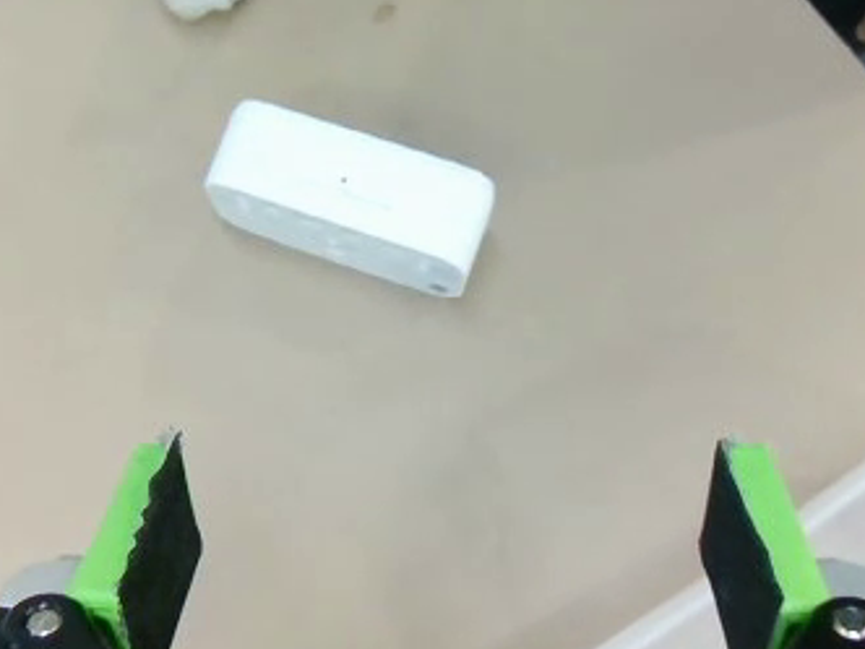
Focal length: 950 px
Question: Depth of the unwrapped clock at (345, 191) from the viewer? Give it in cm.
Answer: 43.5

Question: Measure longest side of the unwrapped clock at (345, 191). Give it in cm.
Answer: 13.3

